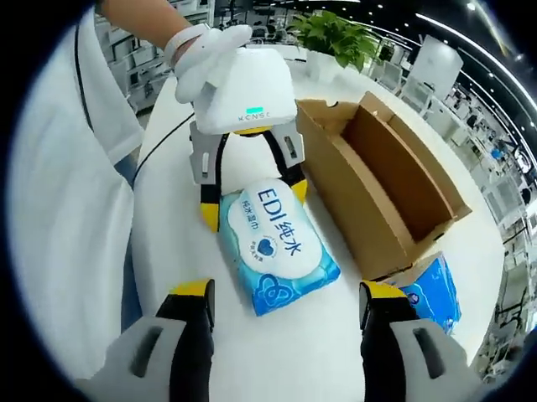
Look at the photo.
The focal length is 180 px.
Q: Which of the box at pixel (377, 193) and the pack at pixel (277, 251) is at the front, depth-wise?
A: pack
Q: What width must the gripper clear to close on the pack at pixel (277, 251), in cm?
A: 8.2
